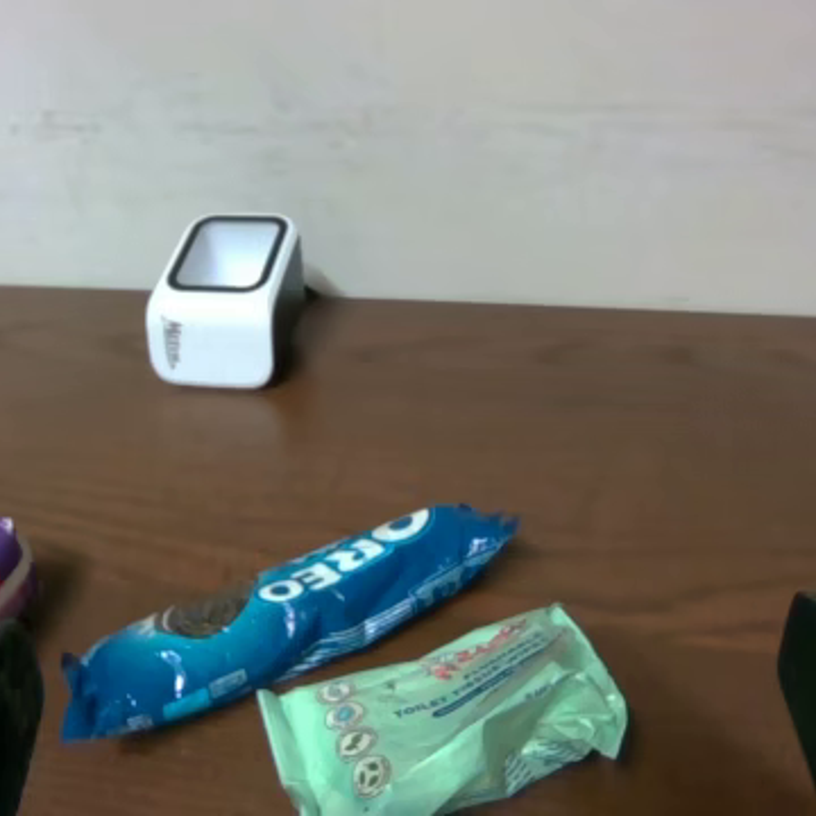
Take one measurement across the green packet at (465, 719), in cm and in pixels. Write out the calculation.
True span ≈ 11.6 cm
Edges: (277, 776), (609, 677)
Span in the image = √((609 − 277)² + (776 − 677)²) = 346 px
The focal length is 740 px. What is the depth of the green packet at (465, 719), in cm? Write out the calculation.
Depth = focal length × true span / span in the image = 740 × 11.6 / 346 = 24.8 cm
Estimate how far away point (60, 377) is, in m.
0.525
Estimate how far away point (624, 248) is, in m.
0.569
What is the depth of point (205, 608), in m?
0.288
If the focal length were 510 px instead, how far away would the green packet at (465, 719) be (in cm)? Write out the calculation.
Depth = focal length × true span / span in the image = 510 × 11.6 / 346 = 17.1 cm
